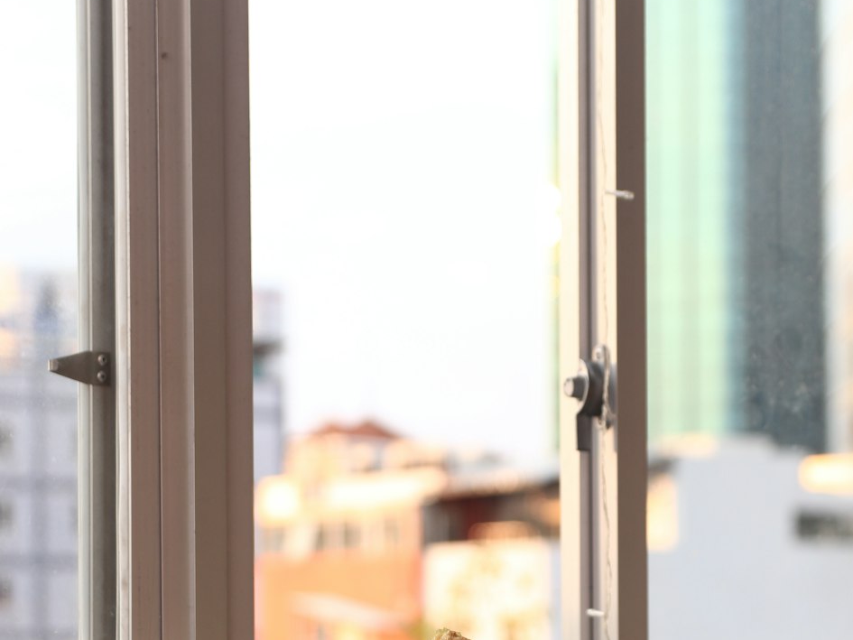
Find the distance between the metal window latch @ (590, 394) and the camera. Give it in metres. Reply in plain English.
About 1.83 m.
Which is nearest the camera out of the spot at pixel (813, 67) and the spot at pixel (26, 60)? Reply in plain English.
Going with the spot at pixel (26, 60).
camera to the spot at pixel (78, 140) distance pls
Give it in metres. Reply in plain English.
Close to 1.68 m.
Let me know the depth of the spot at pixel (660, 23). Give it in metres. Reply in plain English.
That's 1.89 m.
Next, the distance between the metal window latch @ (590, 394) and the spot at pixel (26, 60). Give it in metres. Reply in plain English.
I'd say 0.47 m.
